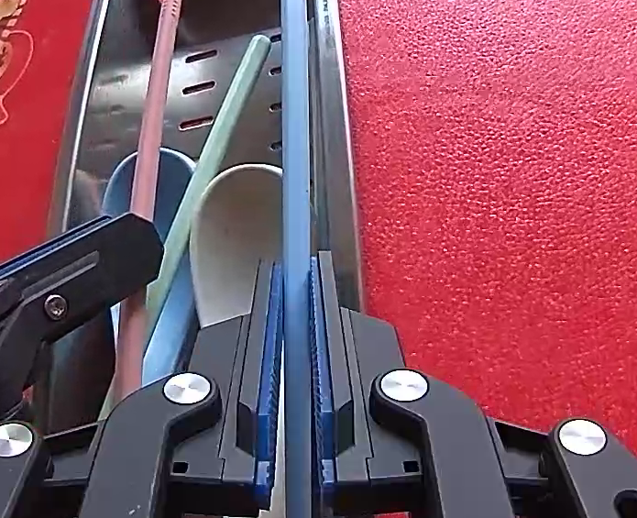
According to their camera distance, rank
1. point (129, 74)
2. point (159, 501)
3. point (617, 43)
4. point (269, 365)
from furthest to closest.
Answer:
1. point (129, 74)
2. point (617, 43)
3. point (269, 365)
4. point (159, 501)

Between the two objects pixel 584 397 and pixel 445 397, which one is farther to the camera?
pixel 584 397

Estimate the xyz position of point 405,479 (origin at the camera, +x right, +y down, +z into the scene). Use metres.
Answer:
(0.012, 0.030, 0.073)

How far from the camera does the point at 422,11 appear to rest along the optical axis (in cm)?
19.3

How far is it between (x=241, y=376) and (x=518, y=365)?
0.09m

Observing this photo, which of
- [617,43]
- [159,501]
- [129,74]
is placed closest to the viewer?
[159,501]

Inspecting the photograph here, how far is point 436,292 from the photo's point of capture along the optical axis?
0.17 metres

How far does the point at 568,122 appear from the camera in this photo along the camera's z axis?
0.543 feet

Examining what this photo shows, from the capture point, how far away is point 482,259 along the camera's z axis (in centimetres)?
16.3

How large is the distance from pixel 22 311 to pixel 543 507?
0.10 meters

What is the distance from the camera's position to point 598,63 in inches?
6.57

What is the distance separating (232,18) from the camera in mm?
218

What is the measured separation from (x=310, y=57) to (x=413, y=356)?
0.09m

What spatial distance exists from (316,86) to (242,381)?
3.61 inches

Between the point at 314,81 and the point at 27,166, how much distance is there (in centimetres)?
15.4

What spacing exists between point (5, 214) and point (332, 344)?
197 mm

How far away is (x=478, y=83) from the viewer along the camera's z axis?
0.18 m

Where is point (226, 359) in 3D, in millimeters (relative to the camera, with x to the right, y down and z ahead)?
(-15, 17, 91)

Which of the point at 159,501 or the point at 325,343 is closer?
the point at 159,501

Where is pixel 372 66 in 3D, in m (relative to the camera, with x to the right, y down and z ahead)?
(0.020, -0.068, 0.193)

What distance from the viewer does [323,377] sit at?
8.7cm

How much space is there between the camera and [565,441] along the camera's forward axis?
71 millimetres

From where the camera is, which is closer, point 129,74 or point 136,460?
point 136,460
